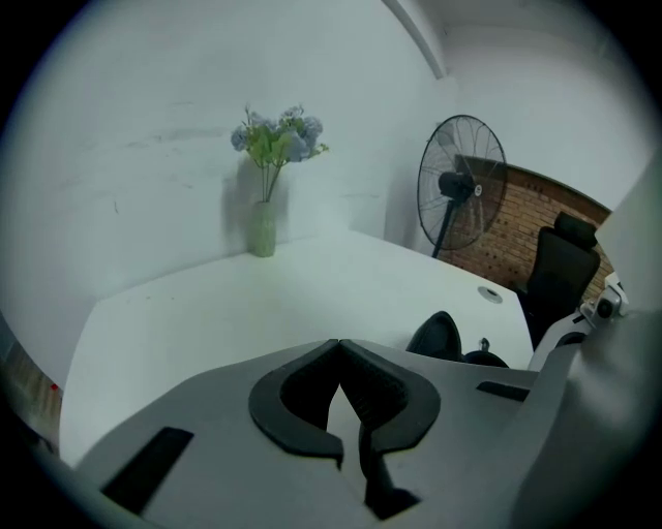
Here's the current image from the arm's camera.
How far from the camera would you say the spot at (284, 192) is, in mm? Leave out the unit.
389
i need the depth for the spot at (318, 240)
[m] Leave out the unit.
0.482
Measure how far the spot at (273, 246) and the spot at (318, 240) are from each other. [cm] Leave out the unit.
15.9
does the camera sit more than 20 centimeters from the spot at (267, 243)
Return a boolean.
true
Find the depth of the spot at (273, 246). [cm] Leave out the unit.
35.8
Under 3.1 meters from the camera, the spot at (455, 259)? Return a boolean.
true
